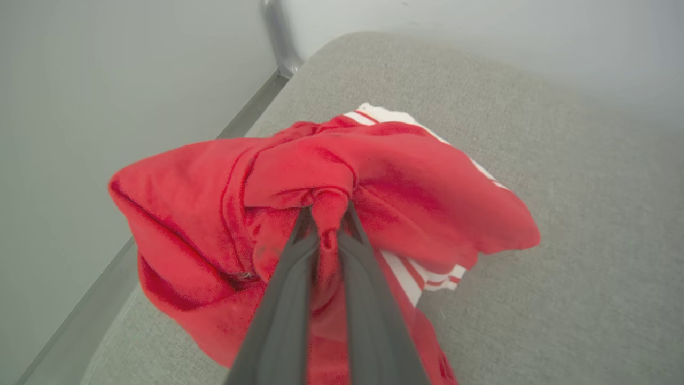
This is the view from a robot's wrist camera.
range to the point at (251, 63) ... 58.5 cm
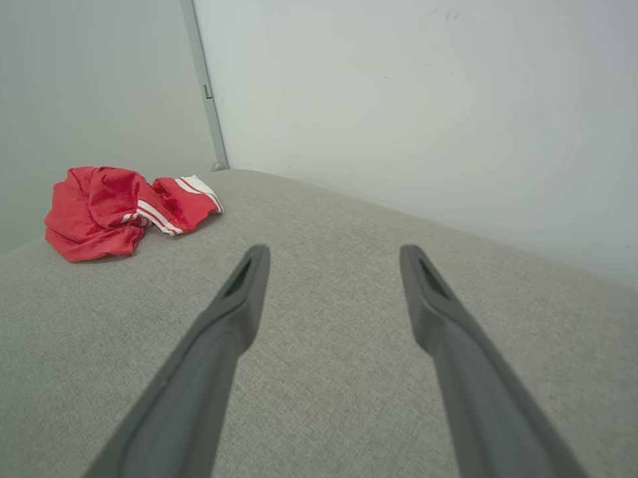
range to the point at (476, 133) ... 51.0 cm
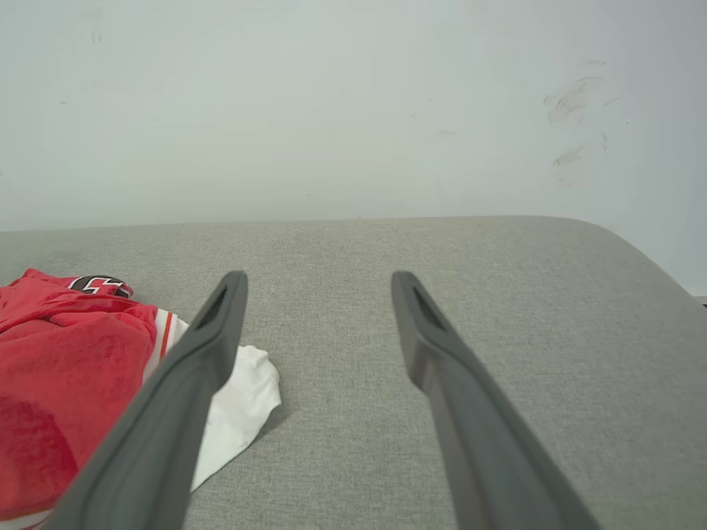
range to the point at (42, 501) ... 16.2 cm
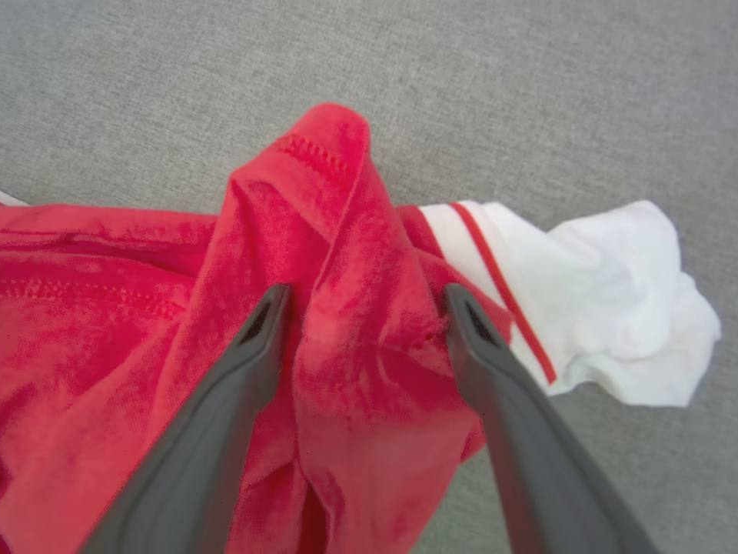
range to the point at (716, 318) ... 13.1 cm
